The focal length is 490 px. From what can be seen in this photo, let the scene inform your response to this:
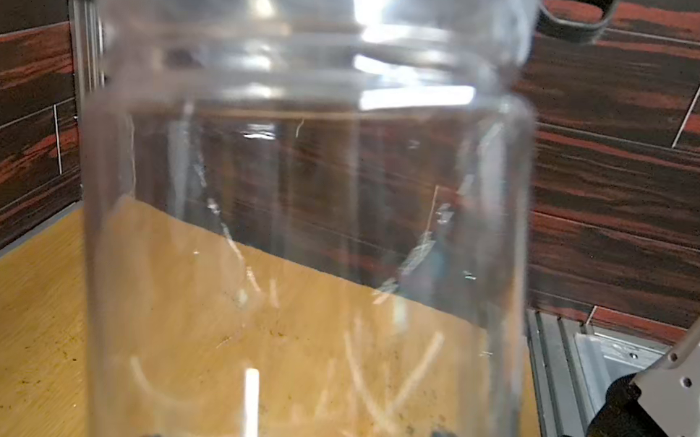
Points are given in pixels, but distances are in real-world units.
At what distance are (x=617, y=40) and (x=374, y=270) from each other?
2.026 feet

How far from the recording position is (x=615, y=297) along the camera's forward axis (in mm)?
699

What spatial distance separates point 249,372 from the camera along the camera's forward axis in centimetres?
6.0

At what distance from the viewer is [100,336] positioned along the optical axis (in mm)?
63

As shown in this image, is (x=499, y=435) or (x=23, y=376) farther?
(x=23, y=376)

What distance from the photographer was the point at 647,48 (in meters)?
0.572

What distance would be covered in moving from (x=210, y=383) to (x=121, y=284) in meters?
0.017

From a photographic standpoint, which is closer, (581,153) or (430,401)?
(430,401)

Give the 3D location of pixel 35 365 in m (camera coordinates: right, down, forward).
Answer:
(-0.331, 0.144, 0.481)

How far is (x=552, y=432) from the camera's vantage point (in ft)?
1.855

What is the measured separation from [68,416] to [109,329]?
481 mm

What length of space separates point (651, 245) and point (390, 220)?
0.700 metres

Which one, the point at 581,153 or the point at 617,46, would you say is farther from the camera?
the point at 581,153

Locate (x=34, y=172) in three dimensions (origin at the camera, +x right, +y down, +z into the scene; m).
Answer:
(-0.472, -0.064, 0.668)

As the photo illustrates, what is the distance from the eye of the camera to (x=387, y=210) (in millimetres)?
61

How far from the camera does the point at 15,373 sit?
1.540 ft

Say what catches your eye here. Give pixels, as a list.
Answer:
- clear plastic jar (311, 195)

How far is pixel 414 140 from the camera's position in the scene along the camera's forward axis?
62 mm
